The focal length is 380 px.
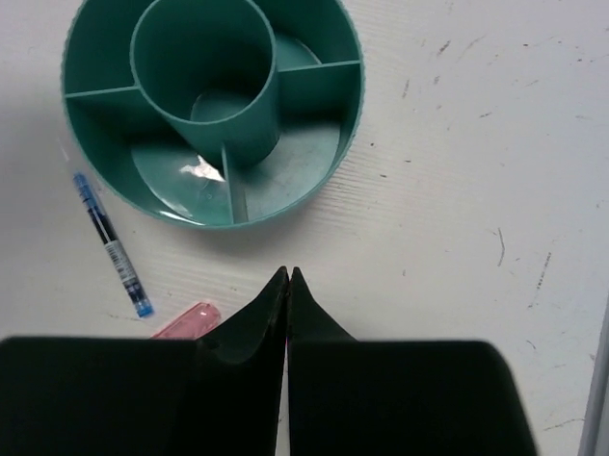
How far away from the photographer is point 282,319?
101mm

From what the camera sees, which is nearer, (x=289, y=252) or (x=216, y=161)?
(x=216, y=161)

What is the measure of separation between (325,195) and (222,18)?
5.37 inches

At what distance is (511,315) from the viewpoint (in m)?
0.282

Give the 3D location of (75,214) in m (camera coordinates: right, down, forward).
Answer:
(-0.166, -0.010, 0.272)

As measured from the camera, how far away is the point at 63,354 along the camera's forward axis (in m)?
0.033

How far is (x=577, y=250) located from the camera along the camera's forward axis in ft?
0.938

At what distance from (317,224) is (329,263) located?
0.097ft

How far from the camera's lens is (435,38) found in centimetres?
28.9

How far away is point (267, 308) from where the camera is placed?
3.97 inches

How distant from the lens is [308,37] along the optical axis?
0.240 m

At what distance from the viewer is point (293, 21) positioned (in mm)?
239

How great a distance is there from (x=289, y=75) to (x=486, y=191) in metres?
0.181

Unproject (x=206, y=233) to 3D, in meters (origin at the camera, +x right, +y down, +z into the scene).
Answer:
(-0.071, 0.004, 0.275)

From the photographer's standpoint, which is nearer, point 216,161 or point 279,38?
point 216,161

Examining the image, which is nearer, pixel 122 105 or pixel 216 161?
pixel 122 105

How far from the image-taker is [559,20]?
0.293 metres

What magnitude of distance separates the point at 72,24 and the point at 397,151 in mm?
213

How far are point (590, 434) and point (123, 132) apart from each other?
40.0 cm

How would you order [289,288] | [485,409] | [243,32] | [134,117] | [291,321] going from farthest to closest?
[134,117] → [243,32] → [289,288] → [291,321] → [485,409]

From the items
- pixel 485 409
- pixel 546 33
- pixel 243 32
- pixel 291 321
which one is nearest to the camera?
pixel 485 409

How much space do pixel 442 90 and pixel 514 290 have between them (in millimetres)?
161

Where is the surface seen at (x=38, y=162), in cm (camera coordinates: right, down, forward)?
(-19.4, -4.8, 27.3)
